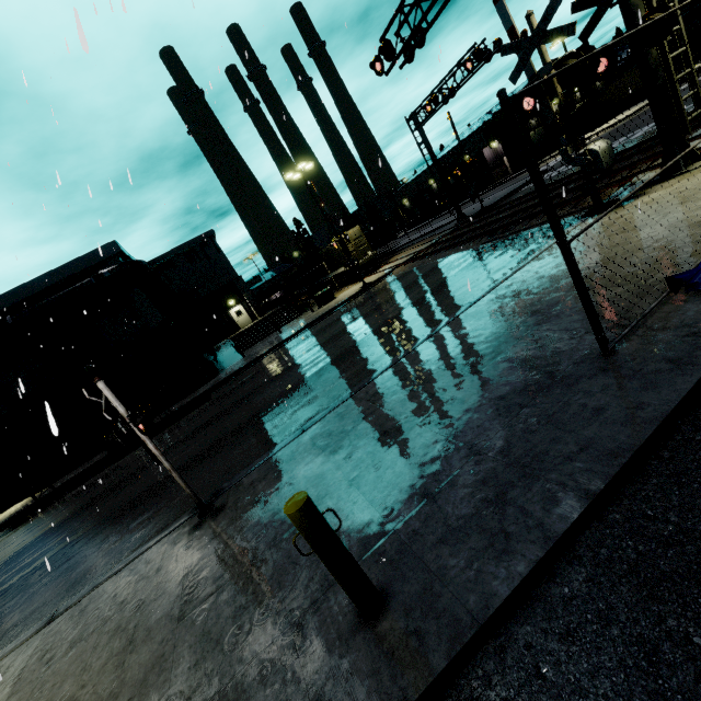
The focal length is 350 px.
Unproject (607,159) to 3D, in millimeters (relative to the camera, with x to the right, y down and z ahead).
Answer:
(6469, -4814, 8828)

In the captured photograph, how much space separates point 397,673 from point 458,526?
46.5 inches

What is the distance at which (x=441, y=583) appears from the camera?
2.77m

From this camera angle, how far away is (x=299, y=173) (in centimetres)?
2689

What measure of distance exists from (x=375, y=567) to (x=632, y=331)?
4.05 meters

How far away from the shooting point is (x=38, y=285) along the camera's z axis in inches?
818

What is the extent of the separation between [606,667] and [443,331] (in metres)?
6.35

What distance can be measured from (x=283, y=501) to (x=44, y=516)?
16367 mm

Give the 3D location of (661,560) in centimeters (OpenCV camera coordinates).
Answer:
(202, 137, 228)

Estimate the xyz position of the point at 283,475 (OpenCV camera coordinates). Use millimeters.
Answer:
(-1124, 2092, 5848)

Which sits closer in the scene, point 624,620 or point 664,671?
point 664,671

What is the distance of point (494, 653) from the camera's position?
2318 mm

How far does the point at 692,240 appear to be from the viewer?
5.46 metres

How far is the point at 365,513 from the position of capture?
3965 mm

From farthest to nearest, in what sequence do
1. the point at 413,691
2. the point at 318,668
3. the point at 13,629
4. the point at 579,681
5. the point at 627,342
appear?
the point at 13,629 → the point at 627,342 → the point at 318,668 → the point at 413,691 → the point at 579,681

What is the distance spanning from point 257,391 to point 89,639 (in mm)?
9727

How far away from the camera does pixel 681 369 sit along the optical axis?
336 cm

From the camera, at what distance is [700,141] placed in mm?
4617

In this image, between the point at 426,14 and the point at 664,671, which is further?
the point at 426,14

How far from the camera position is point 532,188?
24750 mm

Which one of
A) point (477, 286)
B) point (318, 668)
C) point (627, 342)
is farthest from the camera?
point (477, 286)

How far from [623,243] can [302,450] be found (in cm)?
729

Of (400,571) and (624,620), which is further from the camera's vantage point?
(400,571)
